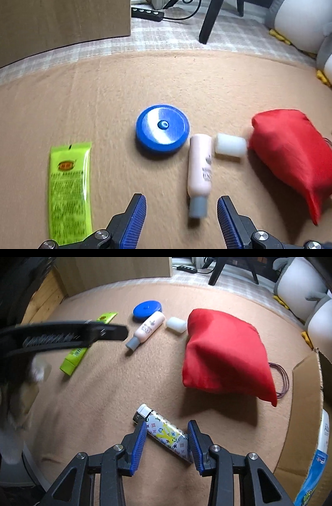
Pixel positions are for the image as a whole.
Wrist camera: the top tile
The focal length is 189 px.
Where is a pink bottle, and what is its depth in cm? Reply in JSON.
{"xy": [200, 168], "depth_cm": 15.5}
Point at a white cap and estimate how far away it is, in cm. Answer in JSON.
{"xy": [230, 146], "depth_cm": 17.7}
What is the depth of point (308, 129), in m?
0.17
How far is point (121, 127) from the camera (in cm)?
17.9
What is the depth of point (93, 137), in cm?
17.1
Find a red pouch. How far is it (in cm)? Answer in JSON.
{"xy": [296, 152], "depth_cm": 14.6}
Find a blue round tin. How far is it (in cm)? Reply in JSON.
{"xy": [162, 131], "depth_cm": 16.9}
